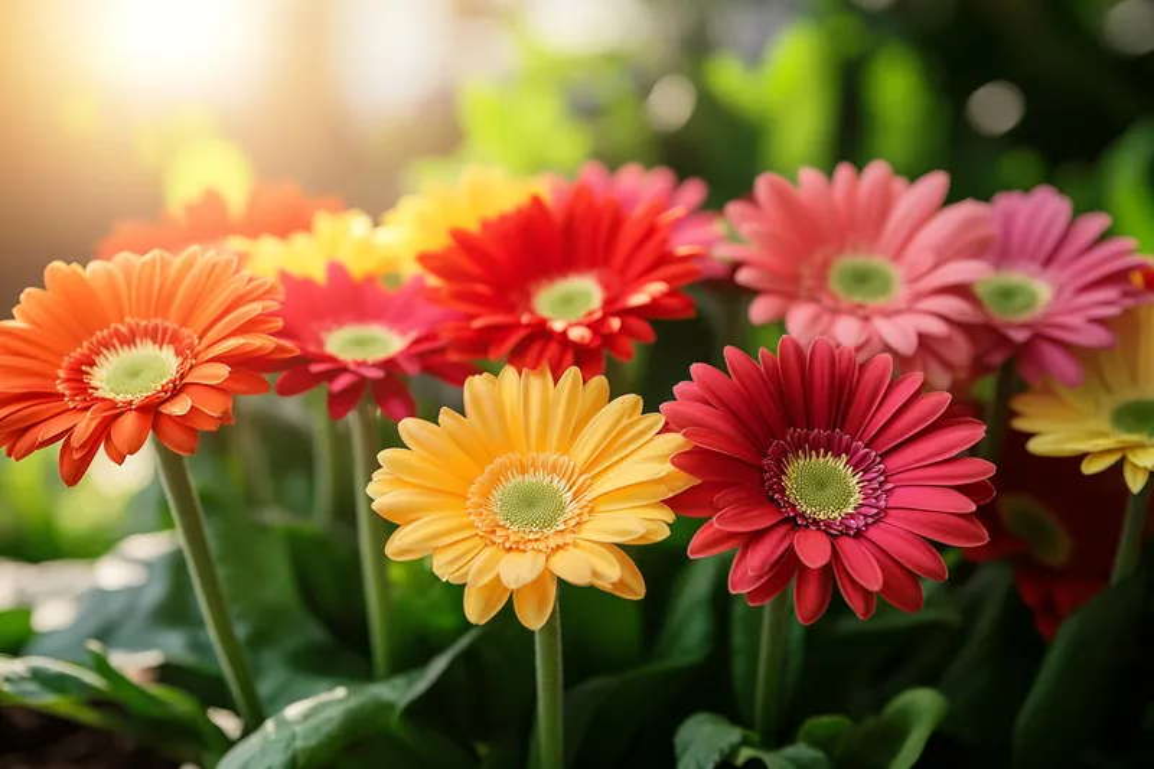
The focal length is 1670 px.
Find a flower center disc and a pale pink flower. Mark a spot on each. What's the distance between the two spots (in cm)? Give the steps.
Flower center disc: at (530, 501), depth ≈ 48.5 cm
Pale pink flower: at (866, 264), depth ≈ 57.4 cm
Gap in the image plane ≈ 13.6 cm
Depth gap = 57.4 - 48.5 = 8.9 cm
Straight-line distance = sqrt(gap in the image plane^2 + depth gap^2) = sqrt(13.6^2 + 8.9^2) = 16.3 cm
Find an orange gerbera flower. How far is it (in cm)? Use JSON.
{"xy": [218, 222], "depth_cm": 64.2}
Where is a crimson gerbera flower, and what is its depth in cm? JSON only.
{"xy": [825, 475], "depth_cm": 49.5}
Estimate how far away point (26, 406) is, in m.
0.49
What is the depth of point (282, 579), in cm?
62.0
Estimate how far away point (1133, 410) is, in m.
0.55
